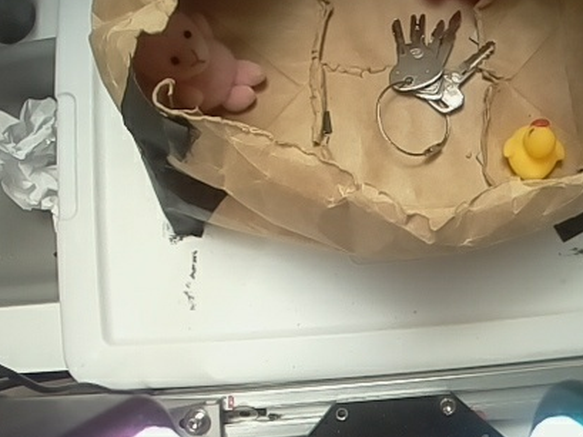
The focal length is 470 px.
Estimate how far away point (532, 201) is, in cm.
16.7
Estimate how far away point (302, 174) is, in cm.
16.6
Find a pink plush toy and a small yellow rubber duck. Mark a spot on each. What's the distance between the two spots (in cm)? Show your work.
Pink plush toy: pixel (183, 53), depth ≈ 24.6 cm
Small yellow rubber duck: pixel (535, 150), depth ≈ 26.6 cm
Gap across the image ≈ 20.1 cm
Depth gap = 26.6 − 24.6 = 2.0 cm
Straight-line distance = √(gap across the image² + depth gap²) = √(20.1² + 2.0²) = 20.2 cm
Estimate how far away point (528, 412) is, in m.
0.280
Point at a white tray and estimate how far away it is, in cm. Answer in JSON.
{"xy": [224, 306], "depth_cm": 28.9}
